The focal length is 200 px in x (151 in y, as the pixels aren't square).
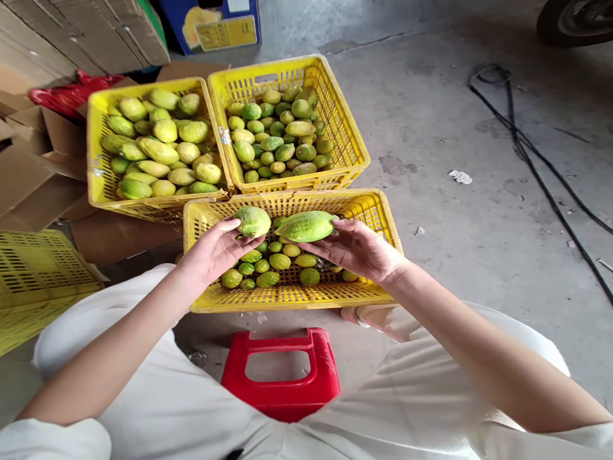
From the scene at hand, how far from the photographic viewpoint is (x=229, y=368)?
0.468 meters

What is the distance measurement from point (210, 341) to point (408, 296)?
70.4 centimetres

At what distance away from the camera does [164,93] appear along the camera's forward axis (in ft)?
1.677

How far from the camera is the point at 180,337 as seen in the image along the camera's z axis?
619 millimetres

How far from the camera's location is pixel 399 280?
25.4cm

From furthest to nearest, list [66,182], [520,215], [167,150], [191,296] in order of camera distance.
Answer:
[520,215]
[66,182]
[167,150]
[191,296]

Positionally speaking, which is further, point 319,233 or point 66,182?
point 66,182

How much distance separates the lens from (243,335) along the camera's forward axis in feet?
2.014

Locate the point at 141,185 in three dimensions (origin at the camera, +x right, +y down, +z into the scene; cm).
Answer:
(-41.6, -14.9, 43.8)

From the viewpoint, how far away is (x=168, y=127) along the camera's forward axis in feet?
1.578

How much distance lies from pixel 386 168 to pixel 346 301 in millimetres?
663

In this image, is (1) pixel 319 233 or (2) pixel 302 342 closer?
(1) pixel 319 233

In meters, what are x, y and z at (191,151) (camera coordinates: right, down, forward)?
(-0.324, -0.295, 0.513)

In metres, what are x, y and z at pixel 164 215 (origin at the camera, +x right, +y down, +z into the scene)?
(-0.479, -0.066, 0.599)

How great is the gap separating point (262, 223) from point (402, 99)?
105.2 centimetres

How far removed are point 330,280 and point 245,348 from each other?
0.366m

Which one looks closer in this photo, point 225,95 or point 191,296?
point 191,296

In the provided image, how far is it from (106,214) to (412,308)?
1.038 metres

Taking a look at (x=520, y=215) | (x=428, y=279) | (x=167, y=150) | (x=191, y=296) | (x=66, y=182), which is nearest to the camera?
(x=191, y=296)

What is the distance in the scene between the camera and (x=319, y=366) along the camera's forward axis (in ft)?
1.569

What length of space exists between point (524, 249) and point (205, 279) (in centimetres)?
106.8

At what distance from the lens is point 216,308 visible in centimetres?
40.7

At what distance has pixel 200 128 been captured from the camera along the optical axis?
1.658 feet
